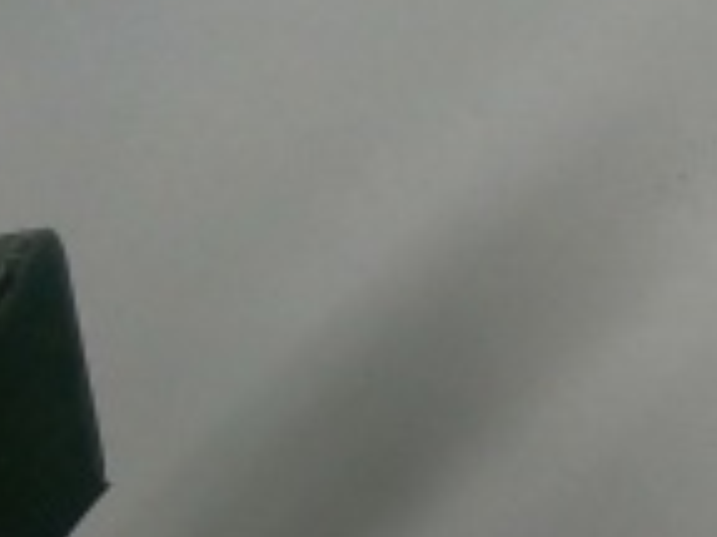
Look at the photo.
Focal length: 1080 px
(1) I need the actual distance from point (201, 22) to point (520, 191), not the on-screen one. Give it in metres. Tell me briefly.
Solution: Straight-line distance, point (201, 22) to point (520, 191): 0.047 metres.
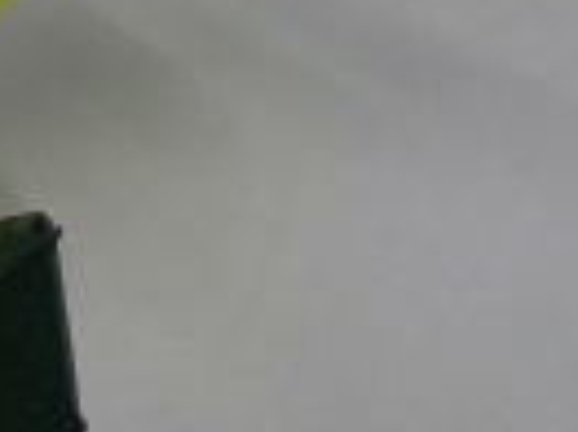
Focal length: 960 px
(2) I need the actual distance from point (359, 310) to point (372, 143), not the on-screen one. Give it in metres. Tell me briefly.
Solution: Straight-line distance, point (359, 310) to point (372, 143): 0.059 metres.
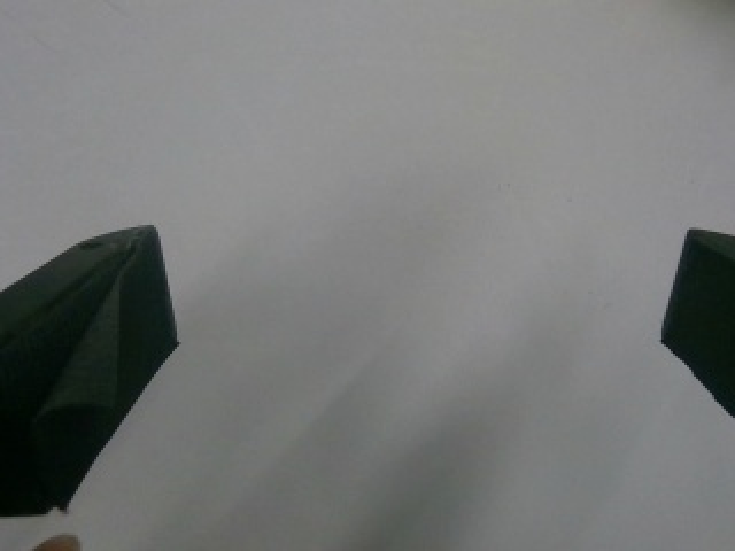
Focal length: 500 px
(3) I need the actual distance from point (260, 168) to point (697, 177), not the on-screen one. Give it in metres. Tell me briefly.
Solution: Straight-line distance, point (260, 168) to point (697, 177): 0.152 metres.
